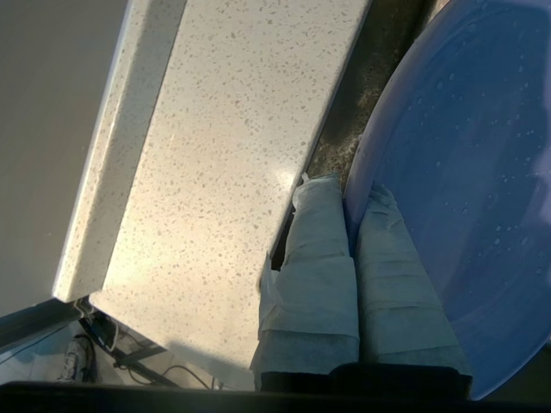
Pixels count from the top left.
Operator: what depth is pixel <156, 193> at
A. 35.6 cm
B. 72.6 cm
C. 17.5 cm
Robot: A
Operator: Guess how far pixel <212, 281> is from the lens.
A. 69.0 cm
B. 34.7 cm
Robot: B
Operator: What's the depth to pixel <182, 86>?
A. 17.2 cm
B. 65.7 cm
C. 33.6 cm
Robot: C
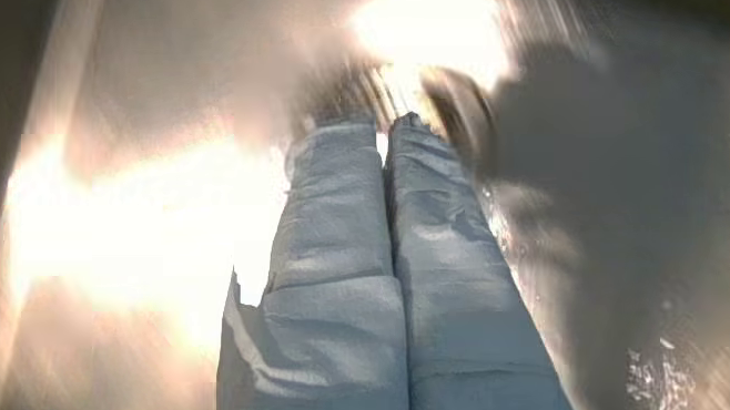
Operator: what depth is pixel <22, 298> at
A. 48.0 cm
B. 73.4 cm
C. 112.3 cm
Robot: A
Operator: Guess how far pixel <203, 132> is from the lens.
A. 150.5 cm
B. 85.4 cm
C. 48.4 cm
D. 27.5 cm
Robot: C
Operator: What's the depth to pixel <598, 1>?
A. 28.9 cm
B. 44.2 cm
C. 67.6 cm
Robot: B
